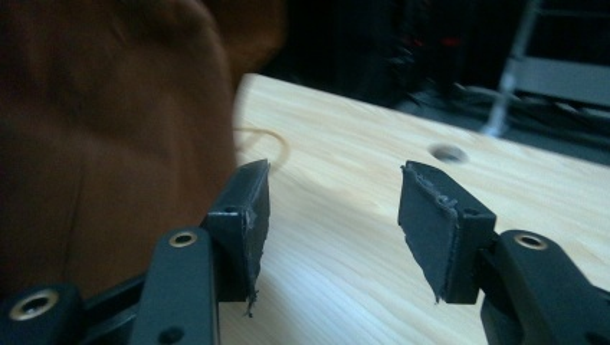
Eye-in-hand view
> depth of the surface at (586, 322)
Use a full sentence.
The camera depth at the surface at (586, 322) is 4.7 cm.
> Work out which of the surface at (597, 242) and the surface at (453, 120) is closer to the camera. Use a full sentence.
Weighing the surface at (597, 242) against the surface at (453, 120) for camera distance, the nearer is the surface at (597, 242).
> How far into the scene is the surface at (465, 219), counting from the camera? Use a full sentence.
Along the camera's viewing axis, the surface at (465, 219) is 6.9 cm out.
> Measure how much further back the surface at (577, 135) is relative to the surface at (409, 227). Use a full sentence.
The surface at (577, 135) sits deeper in the scene than the surface at (409, 227), by 148.3 cm.
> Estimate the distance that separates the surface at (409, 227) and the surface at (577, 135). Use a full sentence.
The actual distance between the surface at (409, 227) and the surface at (577, 135) is close to 202.1 cm.
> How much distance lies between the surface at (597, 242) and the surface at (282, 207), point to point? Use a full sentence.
Going straight from the surface at (597, 242) to the surface at (282, 207) covers 34.3 cm.
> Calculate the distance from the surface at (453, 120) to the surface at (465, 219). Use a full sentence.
The distance of the surface at (453, 120) from the surface at (465, 219) is about 192.6 cm.
